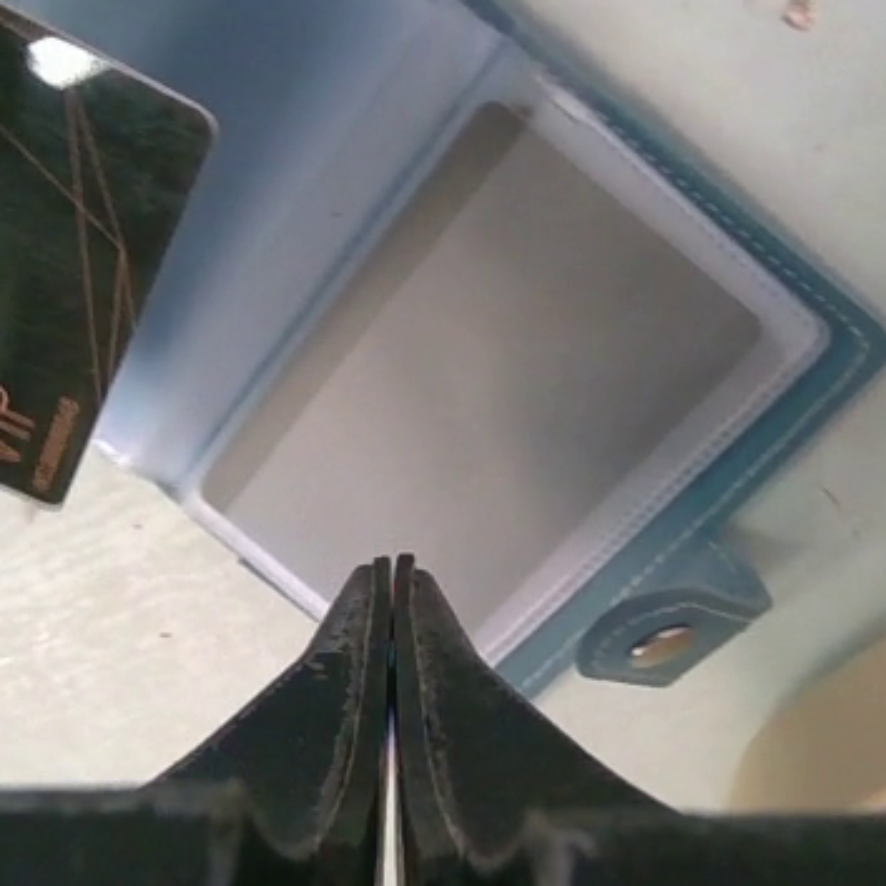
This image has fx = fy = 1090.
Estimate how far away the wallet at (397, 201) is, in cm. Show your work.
Real size ~ 10.0 cm
Edges: (168, 493), (535, 28)
Apparent size = sqrt((535 - 168)**2 + (493 - 28)**2) = 592 px
Depth = focal length * real size / apparent size = 1090 * 10.0 / 592 = 18.4 cm
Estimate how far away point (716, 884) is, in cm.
3.2
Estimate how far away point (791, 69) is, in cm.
15.4
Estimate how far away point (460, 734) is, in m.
0.088
